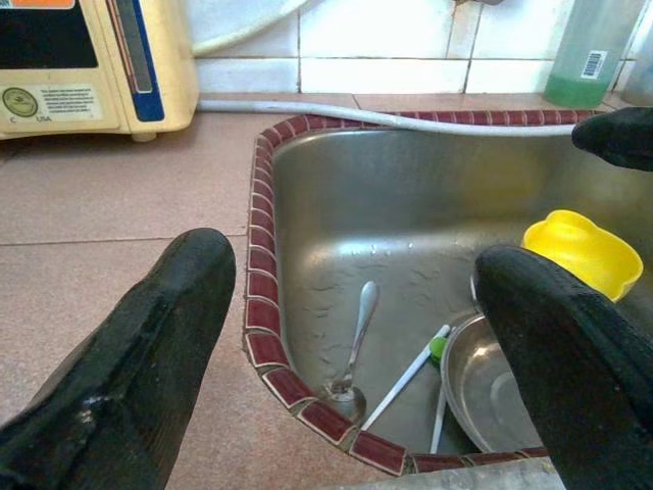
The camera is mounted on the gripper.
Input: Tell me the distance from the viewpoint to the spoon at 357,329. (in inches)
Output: 15.2
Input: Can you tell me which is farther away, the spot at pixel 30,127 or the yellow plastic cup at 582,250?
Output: yellow plastic cup at 582,250
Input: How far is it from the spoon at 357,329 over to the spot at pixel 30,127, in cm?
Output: 30.2
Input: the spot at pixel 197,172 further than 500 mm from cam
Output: No
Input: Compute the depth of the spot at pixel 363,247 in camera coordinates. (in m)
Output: 0.447
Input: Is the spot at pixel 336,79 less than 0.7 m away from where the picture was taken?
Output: Yes
